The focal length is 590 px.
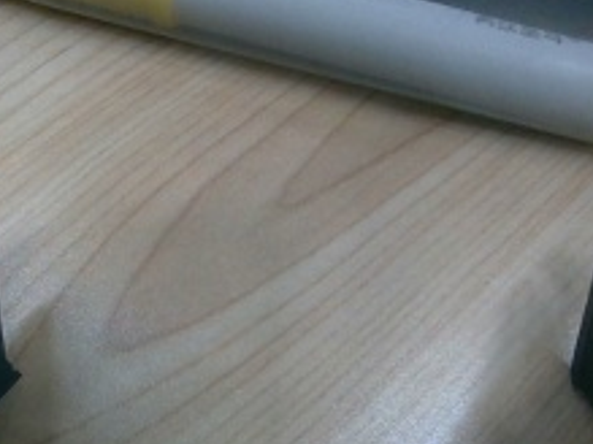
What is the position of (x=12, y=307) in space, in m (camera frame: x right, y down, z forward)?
(-0.050, 0.015, 0.098)

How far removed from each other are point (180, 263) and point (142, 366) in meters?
0.020

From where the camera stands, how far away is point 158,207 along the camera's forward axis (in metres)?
0.110

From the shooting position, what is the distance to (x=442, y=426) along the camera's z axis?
0.321 ft

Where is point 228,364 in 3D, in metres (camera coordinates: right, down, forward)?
(-0.012, 0.024, 0.098)

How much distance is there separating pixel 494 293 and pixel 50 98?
9.5 cm

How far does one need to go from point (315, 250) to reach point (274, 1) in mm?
47

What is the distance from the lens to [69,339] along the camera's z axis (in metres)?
0.096

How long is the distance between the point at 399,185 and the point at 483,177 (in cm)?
1.7

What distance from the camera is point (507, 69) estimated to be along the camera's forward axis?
0.367 ft

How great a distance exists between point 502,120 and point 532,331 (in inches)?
1.78

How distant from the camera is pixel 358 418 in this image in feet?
0.318

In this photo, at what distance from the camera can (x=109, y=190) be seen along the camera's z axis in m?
0.110

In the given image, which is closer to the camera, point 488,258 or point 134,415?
point 134,415

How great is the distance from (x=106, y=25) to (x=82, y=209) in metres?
0.046

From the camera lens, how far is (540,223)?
0.117 m

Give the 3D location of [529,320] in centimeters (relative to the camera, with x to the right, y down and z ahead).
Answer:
(4.1, 1.8, 10.8)

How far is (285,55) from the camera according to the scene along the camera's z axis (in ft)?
0.391

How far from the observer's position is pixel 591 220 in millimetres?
119

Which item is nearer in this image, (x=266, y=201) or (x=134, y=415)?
(x=134, y=415)
